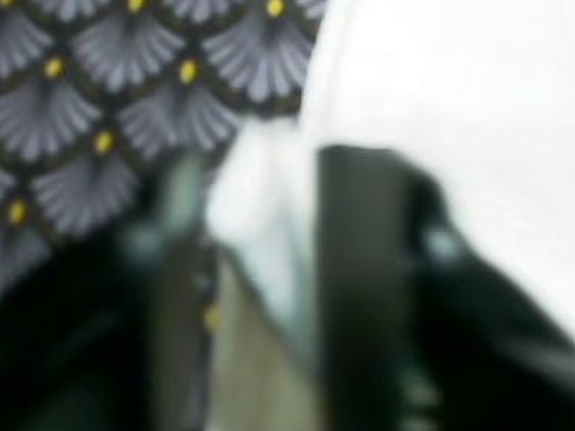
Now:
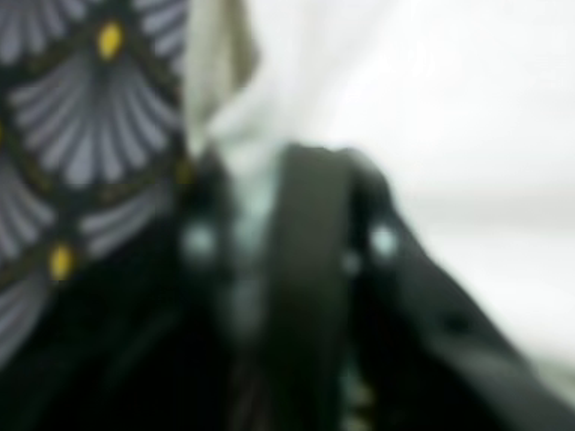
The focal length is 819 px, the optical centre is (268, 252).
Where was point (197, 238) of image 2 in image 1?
on the gripper
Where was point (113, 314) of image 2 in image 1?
on the gripper
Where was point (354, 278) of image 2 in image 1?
on the gripper
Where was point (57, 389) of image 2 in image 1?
on the gripper
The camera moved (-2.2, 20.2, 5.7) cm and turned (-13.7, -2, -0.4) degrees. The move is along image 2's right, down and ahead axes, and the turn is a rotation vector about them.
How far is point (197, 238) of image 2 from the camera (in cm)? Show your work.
In image 1: it moves with the camera, so can't triangulate
Depth ≈ 9.8 cm
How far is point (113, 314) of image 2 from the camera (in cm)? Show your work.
In image 1: it moves with the camera, so can't triangulate
Depth ≈ 8.6 cm
